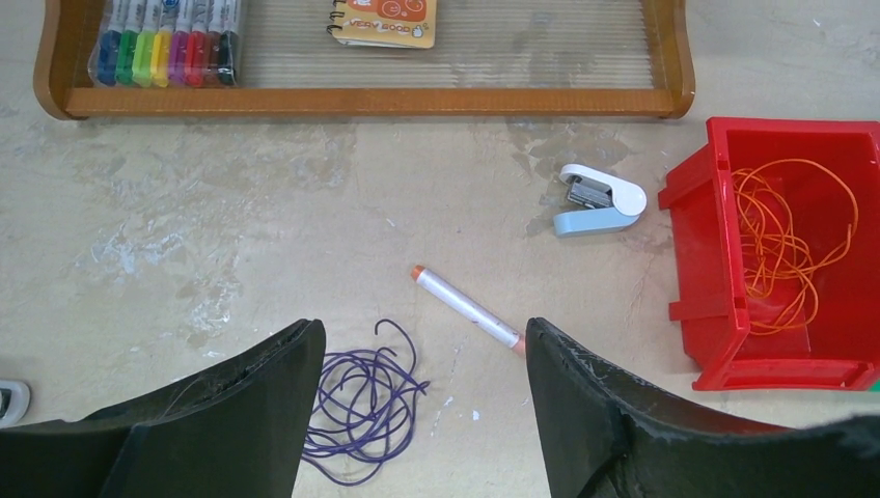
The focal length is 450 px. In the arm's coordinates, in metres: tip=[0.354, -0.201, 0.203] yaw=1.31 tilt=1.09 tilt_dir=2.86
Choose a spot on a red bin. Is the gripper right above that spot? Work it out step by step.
Red bin: at (845, 353)
Spot straight below the gripper: (422, 353)
Offset right in the picture ≈ 0.299 m
Offset up in the picture ≈ 0.000 m
Picture right, in the arm's axes = (cos(yaw), sin(yaw)) = (cos(1.31), sin(1.31)) = (0.258, 0.966)
Picture up, in the arm's axes = (-sin(yaw), cos(yaw)) = (-0.966, 0.258)
Move = offset right * picture right + offset up * picture up = 0.299 * (0.258, 0.966) + 0.000 * (-0.966, 0.258) = (0.077, 0.289) m
New position = tip + move = (0.354, -0.201) + (0.077, 0.289) = (0.431, 0.088) m
Distance to move = sqrt(0.077^2 + 0.289^2) = 0.299 m
Lined up (within 0.02 m)? 0.299 >= 0.02, so no
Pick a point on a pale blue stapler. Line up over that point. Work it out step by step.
Pale blue stapler: at (609, 197)
Spot straight below the gripper: (422, 353)
Offset right in the picture ≈ 0.141 m
Offset up in the picture ≈ 0.115 m
Picture right, in the arm's axes = (cos(yaw), sin(yaw)) = (cos(1.31), sin(1.31)) = (0.258, 0.966)
Picture up, in the arm's axes = (-sin(yaw), cos(yaw)) = (-0.966, 0.258)
Move = offset right * picture right + offset up * picture up = 0.141 * (0.258, 0.966) + 0.115 * (-0.966, 0.258) = (-0.075, 0.166) m
New position = tip + move = (0.354, -0.201) + (-0.075, 0.166) = (0.279, -0.035) m
Distance to move = sqrt((-0.075)^2 + 0.166^2) = 0.182 m
Lined up to begin with (within 0.02 m)? 0.182 >= 0.02, so no
